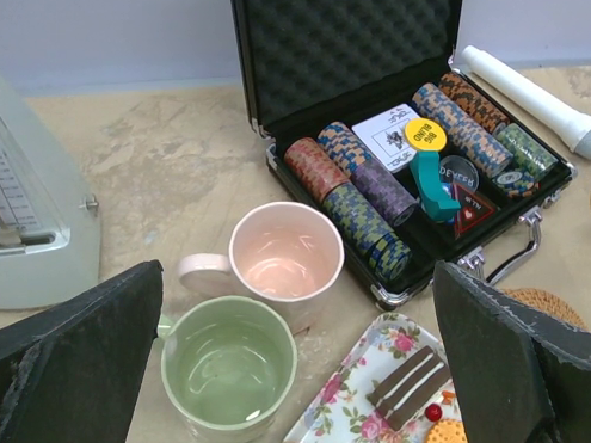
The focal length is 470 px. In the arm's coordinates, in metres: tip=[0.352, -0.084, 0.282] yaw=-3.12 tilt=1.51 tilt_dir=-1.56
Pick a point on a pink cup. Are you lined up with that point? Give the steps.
Pink cup: pixel (285, 246)
Where the gripper would land if it went straight down: (268, 413)
Gap right in the image ≈ 0.009 m
Gap up in the image ≈ 0.150 m
Image right, in the arm's axes = (cos(yaw), sin(yaw)) = (cos(-3.12), sin(-3.12)) = (-1.000, -0.022)
Image up, in the arm's axes = (-sin(yaw), cos(yaw)) = (0.022, -1.000)
Move = gap right × image right + gap up × image up = 0.009 × (-1.000, -0.022) + 0.150 × (0.022, -1.000) = (-0.006, -0.150) m
Goal = tip + move = (0.352, -0.084) + (-0.006, -0.150) = (0.346, -0.234) m
Distance to move = √((-0.006)² + (-0.150)²) = 0.150 m
Lined up (within 0.02 m)? 0.150 ≥ 0.02, so no
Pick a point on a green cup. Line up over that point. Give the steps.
Green cup: pixel (231, 356)
Where the gripper would land if it went straight down: (268, 413)
Gap right in the image ≈ -0.030 m
Gap up in the image ≈ 0.059 m
Image right, in the arm's axes = (cos(yaw), sin(yaw)) = (cos(-3.12), sin(-3.12)) = (-1.000, -0.022)
Image up, in the arm's axes = (-sin(yaw), cos(yaw)) = (0.022, -1.000)
Move = gap right × image right + gap up × image up = -0.030 × (-1.000, -0.022) + 0.059 × (0.022, -1.000) = (0.031, -0.058) m
Goal = tip + move = (0.352, -0.084) + (0.031, -0.058) = (0.383, -0.142) m
Distance to move = √(0.031² + (-0.058)²) = 0.066 m
Lined up already (within 0.02 m)? 0.066 ≥ 0.02, so no
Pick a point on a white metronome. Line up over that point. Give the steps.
White metronome: pixel (16, 203)
Where the gripper would land if it went straight down: (268, 413)
Gap right in the image ≈ -0.186 m
Gap up in the image ≈ 0.126 m
Image right, in the arm's axes = (cos(yaw), sin(yaw)) = (cos(-3.12), sin(-3.12)) = (-1.000, -0.022)
Image up, in the arm's axes = (-sin(yaw), cos(yaw)) = (0.022, -1.000)
Move = gap right × image right + gap up × image up = -0.186 × (-1.000, -0.022) + 0.126 × (0.022, -1.000) = (0.189, -0.122) m
Goal = tip + move = (0.352, -0.084) + (0.189, -0.122) = (0.541, -0.206) m
Distance to move = √(0.189² + (-0.122)²) = 0.225 m
Lined up already (within 0.02 m)? 0.225 ≥ 0.02, so no
